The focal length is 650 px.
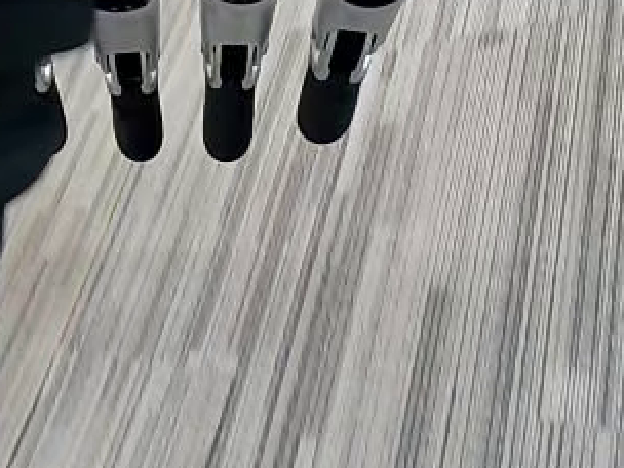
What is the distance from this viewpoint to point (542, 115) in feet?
2.28

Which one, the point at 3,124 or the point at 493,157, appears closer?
the point at 3,124

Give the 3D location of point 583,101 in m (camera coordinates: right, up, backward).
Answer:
(0.243, 0.118, -0.684)

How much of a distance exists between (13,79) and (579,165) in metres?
0.64

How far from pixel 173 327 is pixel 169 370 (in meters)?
0.06

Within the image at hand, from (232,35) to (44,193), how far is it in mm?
900

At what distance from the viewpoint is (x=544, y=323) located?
580mm

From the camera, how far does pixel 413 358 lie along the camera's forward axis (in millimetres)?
603

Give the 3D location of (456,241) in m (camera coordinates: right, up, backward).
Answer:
(0.131, -0.010, -0.653)

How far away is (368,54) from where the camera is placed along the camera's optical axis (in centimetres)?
15.5

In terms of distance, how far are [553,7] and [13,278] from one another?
0.74 meters

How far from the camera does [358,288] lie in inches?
26.14

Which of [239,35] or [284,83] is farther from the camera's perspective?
[284,83]

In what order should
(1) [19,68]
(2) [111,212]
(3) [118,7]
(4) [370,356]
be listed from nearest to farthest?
1. (1) [19,68]
2. (3) [118,7]
3. (4) [370,356]
4. (2) [111,212]

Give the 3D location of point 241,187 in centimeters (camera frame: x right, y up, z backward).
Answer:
(-8.7, 5.6, -80.3)

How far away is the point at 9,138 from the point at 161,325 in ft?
2.25

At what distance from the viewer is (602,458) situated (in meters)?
0.51

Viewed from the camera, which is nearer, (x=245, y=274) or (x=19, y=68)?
(x=19, y=68)

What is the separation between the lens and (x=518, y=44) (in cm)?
75.4

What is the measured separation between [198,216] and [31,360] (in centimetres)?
28.7

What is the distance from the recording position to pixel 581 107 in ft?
2.24

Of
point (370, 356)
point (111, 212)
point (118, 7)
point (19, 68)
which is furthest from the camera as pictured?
point (111, 212)

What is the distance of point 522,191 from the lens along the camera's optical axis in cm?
65.7
